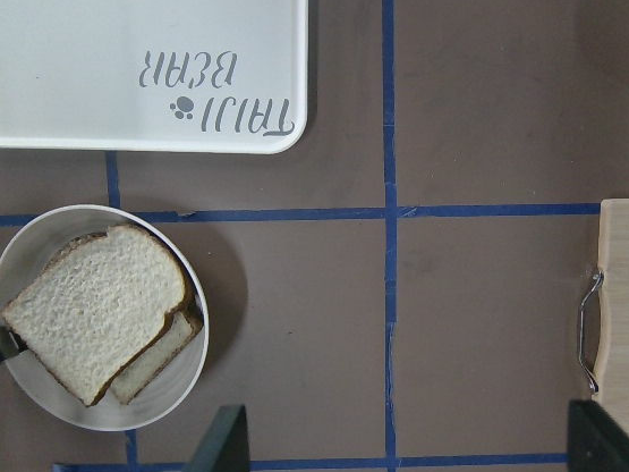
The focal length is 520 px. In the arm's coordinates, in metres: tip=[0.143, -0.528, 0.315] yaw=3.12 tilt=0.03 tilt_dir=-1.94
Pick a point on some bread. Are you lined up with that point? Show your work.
Bread: pixel (107, 297)
Where the gripper would land: (376, 266)
Gap right in the image ≈ -0.227 m
Gap up in the image ≈ -0.017 m
Image right, in the arm's axes = (cos(yaw), sin(yaw)) = (cos(3.12), sin(3.12)) = (-1.000, 0.022)
Image up, in the arm's axes = (-sin(yaw), cos(yaw)) = (-0.022, -1.000)
Move = gap right × image right + gap up × image up = -0.227 × (-1.000, 0.022) + (-0.017) × (-0.022, -1.000) = (0.227, 0.012) m
New position = tip + move = (0.143, -0.528) + (0.227, 0.012) = (0.370, -0.516) m
Distance to move = √(0.227² + 0.012²) = 0.227 m
Lined up (within 0.02 m)? 0.227 ≥ 0.02, so no
